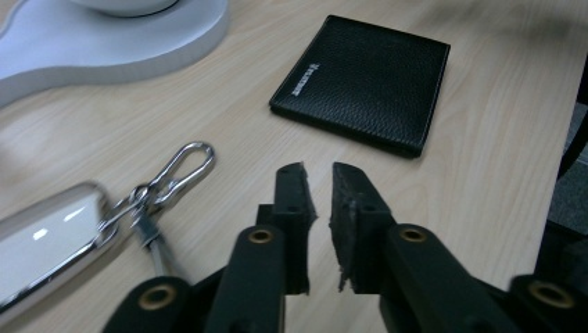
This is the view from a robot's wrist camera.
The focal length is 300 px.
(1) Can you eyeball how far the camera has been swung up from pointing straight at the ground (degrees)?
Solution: 36 deg
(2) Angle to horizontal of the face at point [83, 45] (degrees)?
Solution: 2 deg
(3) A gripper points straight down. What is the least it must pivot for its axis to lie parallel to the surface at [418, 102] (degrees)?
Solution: 89 deg
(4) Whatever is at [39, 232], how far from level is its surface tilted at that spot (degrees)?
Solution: 3 deg
